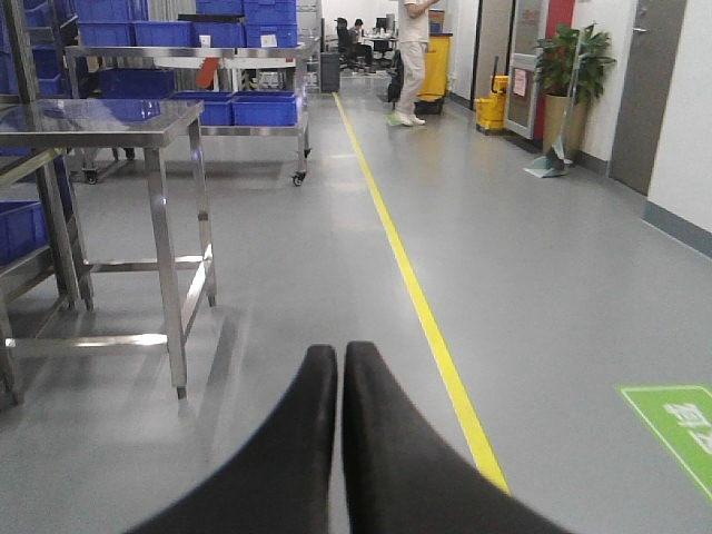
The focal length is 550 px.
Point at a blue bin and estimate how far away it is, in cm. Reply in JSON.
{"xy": [151, 33], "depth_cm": 352.4}
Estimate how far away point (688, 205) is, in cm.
284.5
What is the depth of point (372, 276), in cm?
243.3
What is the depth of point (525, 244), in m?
2.81
